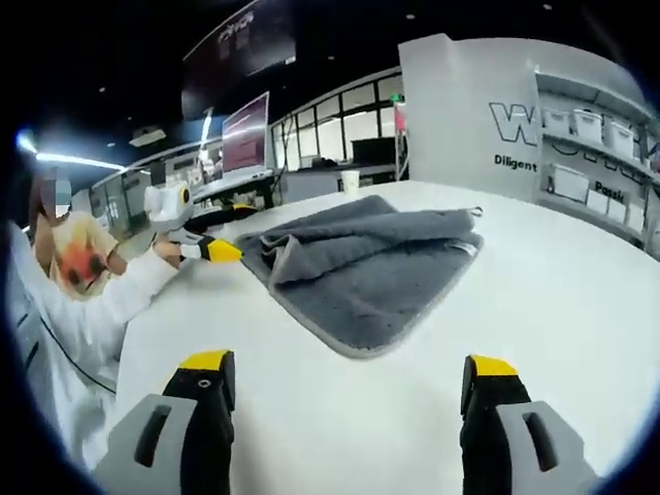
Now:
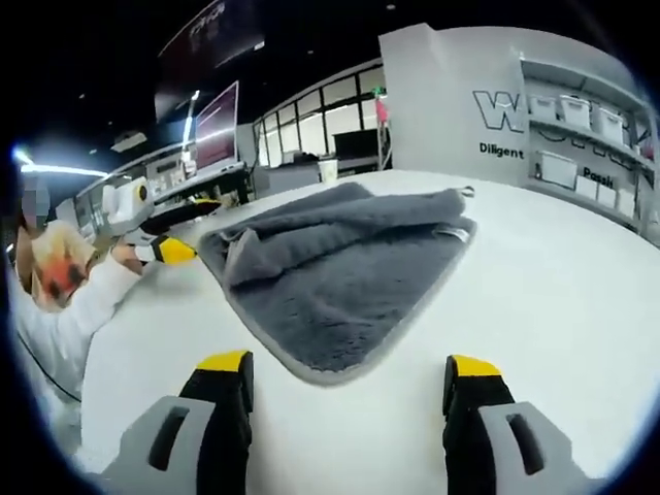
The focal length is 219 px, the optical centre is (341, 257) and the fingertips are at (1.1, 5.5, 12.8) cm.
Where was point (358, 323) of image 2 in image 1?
[384, 315]
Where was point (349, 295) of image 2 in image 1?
[376, 294]
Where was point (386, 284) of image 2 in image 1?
[405, 287]
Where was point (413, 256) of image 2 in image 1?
[427, 265]
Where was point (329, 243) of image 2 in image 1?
[360, 252]
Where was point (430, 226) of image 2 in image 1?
[443, 240]
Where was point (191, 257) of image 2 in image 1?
[237, 257]
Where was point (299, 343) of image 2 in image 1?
[340, 329]
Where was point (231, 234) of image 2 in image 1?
[271, 239]
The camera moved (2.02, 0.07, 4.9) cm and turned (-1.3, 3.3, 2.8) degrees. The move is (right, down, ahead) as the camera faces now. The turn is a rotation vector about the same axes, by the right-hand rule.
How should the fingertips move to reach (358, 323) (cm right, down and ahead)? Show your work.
Same point in image 1: (384, 315)
Lens distortion: too large to triangulate
Depth ≈ 15.3 cm
Right of the camera ≈ 1.2 cm
Down from the camera ≈ 4.8 cm
From the fingertips = (right, down, depth) - fingertips = (1.2, 4.8, 15.3) - (1.1, 5.5, 12.8) = (0.1, -0.7, 2.5) cm
Between the fingers? no
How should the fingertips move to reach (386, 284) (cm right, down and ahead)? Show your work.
Same point in image 1: (405, 287)
Lens distortion: small
With the camera's turn undone = (405, 287) rotated by (1.3, -3.3, -2.8) degrees = (393, 279)
Parallax in x = 393 - 386 = 7 px, too small to triangulate
Depth ≈ 19.1 cm
Right of the camera = (x - centre x) * depth / focal length = (386 - 341) * 19.1 / 219 = 3.9 cm
Down from the camera = (y - centre y) * depth / focal length = (284 - 257) * 19.1 / 219 = 2.4 cm
From the fingertips = (right, down, depth) - fingertips = (3.9, 2.4, 19.1) - (1.1, 5.5, 12.8) = (2.8, -3.1, 6.3) cm
Between the fingers? no
